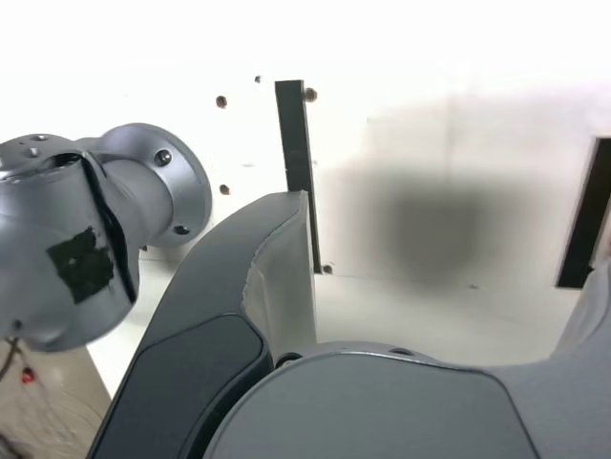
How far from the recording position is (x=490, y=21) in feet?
0.655

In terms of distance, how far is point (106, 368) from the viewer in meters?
0.465

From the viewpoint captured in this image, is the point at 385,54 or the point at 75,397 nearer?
the point at 385,54

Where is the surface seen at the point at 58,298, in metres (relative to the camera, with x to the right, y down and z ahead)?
(-0.136, 0.038, 0.206)

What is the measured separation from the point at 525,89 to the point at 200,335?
22.5cm

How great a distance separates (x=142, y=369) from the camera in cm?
6.7

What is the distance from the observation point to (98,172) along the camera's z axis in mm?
217

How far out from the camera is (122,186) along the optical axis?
0.247m

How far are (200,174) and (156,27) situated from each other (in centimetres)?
10.2

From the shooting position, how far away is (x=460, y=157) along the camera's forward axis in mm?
237

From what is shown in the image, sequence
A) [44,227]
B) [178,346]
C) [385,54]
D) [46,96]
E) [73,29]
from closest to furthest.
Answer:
[178,346]
[44,227]
[385,54]
[73,29]
[46,96]

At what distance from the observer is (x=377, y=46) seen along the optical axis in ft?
0.719

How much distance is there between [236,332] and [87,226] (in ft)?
0.582

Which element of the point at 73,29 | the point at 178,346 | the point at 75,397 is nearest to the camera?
the point at 178,346

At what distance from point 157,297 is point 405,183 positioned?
0.268 meters

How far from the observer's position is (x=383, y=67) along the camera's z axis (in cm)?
22.4

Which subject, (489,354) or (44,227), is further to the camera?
(489,354)

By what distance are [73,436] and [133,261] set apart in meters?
2.211

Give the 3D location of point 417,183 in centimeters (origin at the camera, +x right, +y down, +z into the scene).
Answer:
(7.8, -3.2, 25.1)

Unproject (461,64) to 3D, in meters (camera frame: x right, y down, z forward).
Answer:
(0.091, -0.095, 0.212)

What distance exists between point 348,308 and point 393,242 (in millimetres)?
75

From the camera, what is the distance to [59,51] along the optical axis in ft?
0.900

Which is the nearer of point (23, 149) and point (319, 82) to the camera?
point (23, 149)
